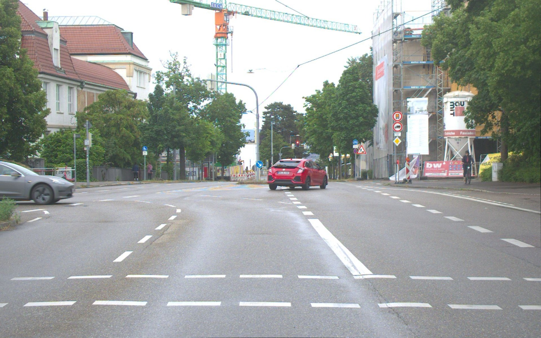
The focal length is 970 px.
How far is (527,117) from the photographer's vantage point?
41.7 m

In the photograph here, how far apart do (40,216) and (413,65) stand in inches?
2316

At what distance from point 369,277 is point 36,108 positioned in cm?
5266

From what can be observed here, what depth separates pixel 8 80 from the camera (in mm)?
59637

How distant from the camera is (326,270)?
12.7 m

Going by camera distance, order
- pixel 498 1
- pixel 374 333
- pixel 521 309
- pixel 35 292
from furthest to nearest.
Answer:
pixel 498 1, pixel 35 292, pixel 521 309, pixel 374 333

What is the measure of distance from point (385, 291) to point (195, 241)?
6.91 meters

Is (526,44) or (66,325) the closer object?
(66,325)

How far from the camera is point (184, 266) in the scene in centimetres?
1310

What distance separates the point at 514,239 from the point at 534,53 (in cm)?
2310

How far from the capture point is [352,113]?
77.5 meters

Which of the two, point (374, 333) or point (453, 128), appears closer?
point (374, 333)

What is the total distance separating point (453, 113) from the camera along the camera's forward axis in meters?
73.3

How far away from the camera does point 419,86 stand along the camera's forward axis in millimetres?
77274

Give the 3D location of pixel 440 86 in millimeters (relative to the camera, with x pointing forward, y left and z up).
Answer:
(77535, -13804, 6345)

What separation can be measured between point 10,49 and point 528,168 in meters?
32.4

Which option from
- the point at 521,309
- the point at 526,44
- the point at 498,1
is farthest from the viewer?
the point at 498,1

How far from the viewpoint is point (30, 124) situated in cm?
6352

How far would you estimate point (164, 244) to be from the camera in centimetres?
1637

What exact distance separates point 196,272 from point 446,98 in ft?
222

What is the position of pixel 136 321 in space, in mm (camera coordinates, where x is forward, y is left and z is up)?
(8760, 1202, -1403)

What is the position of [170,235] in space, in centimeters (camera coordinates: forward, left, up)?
(1833, 187, -131)

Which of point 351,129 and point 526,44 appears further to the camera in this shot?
point 351,129
